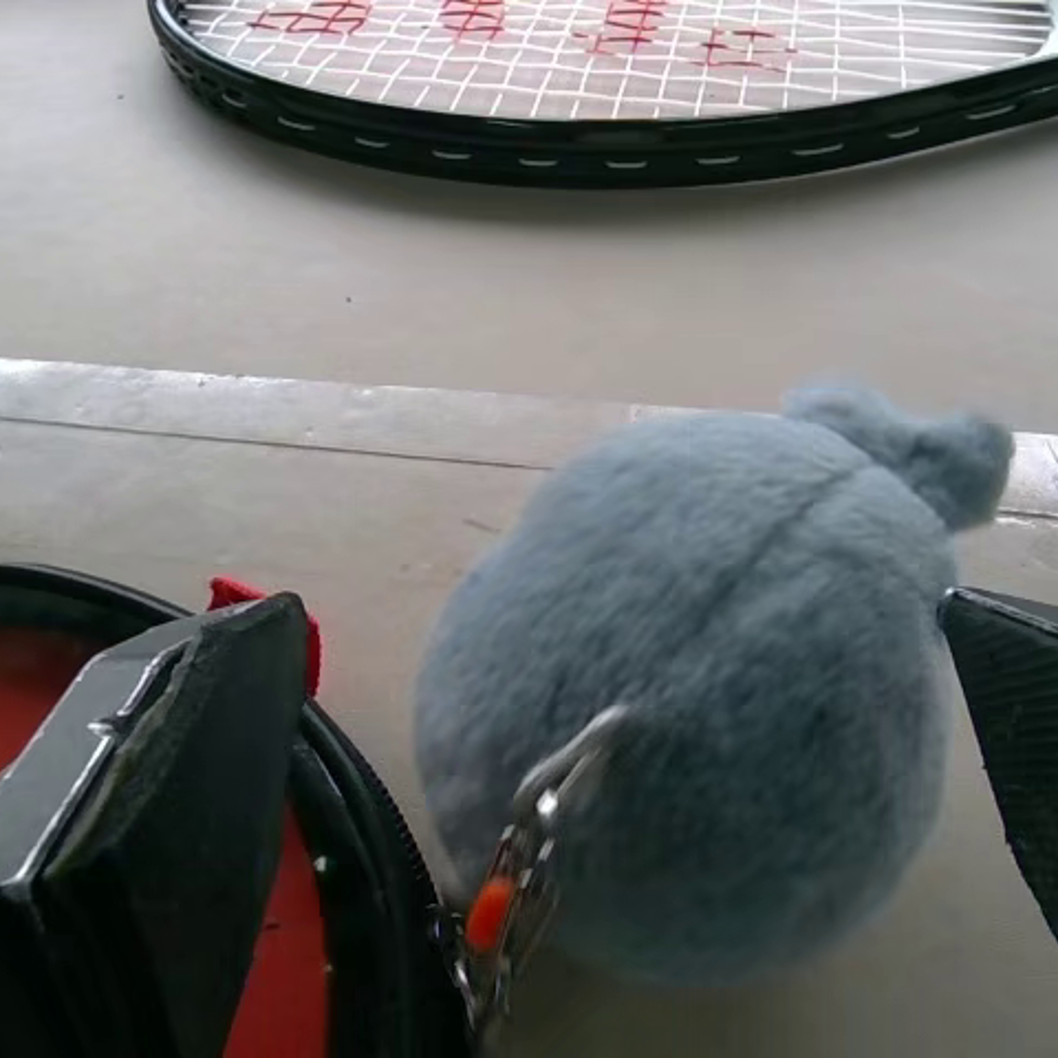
[request] How wide is the fuzzy ball charm at (710, 684) from the gripper's point of view? Give it in millimeters.
[reply] 58
[request] Give the depth of the fuzzy ball charm at (710, 684) relative to the camera. Give it in millimeters.
[reply] 88
